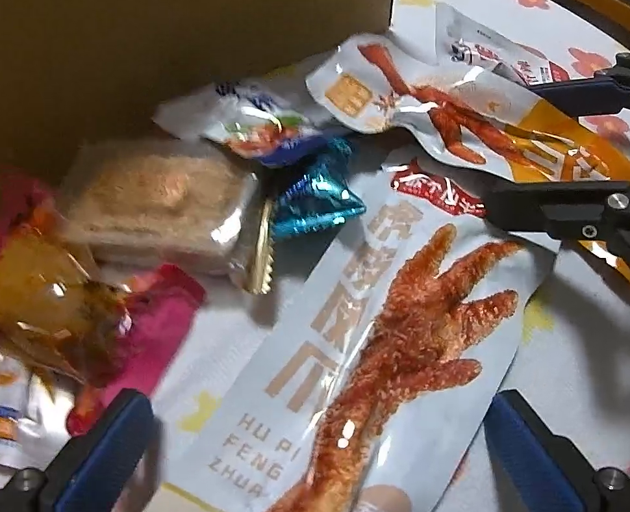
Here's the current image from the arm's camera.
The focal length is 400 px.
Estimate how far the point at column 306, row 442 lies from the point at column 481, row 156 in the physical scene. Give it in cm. Around 13 centimeters
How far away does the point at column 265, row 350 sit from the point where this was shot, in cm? Around 13 centimeters
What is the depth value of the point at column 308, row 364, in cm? Around 13 centimeters
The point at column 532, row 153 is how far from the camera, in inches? Around 6 inches
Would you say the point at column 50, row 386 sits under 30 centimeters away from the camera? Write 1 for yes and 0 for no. 1
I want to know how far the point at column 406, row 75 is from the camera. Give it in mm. Around 176 millimeters
